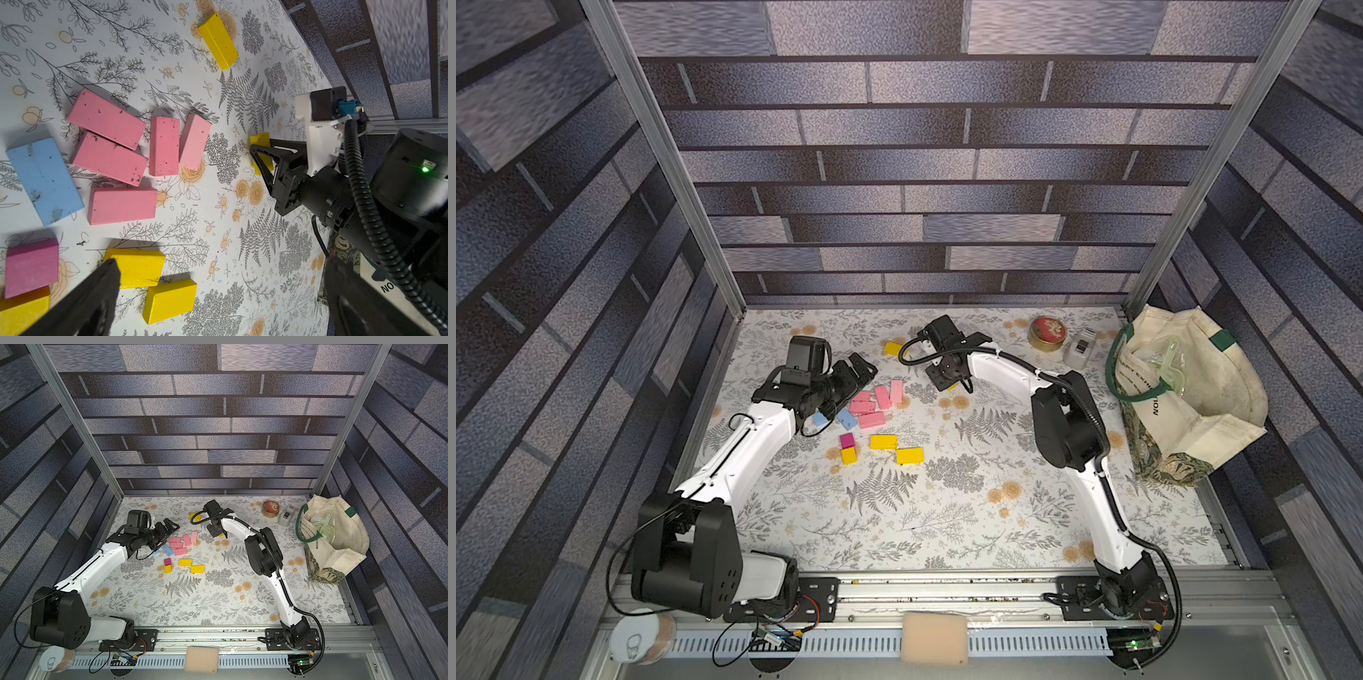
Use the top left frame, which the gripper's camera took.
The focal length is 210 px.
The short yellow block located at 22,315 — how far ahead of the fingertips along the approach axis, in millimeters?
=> 23 mm
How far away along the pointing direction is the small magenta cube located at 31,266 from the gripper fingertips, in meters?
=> 0.04 m
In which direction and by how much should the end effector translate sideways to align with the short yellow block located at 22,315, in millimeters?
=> 145 mm left
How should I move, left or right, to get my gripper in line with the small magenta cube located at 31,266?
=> left
